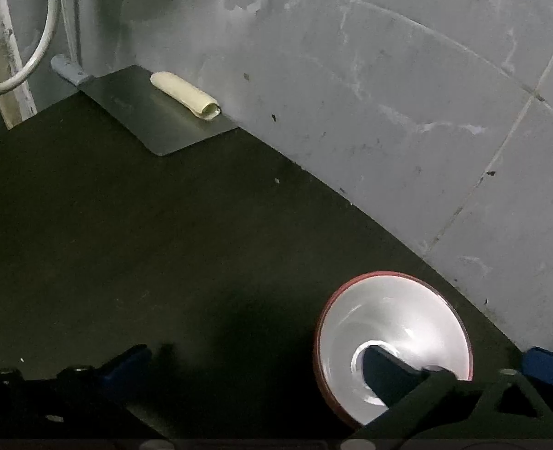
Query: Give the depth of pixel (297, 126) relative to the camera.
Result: Maybe 264 mm.
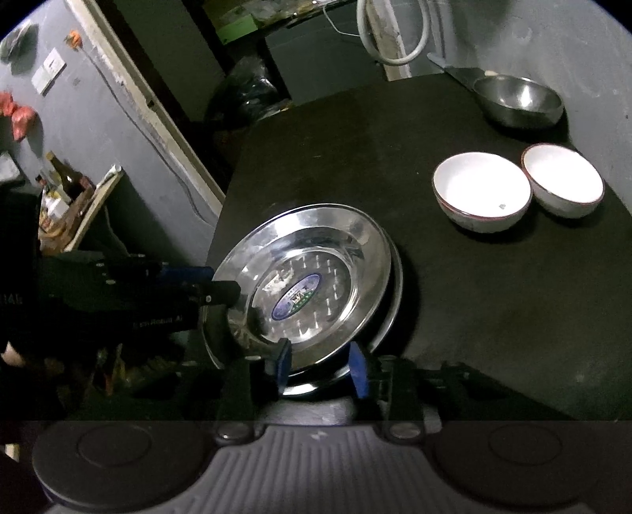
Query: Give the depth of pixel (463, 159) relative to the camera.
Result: Maybe 236 mm.
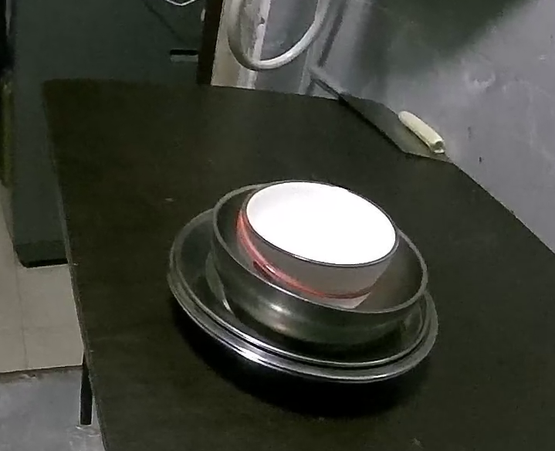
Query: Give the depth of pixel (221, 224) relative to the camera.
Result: Maybe 326 mm.
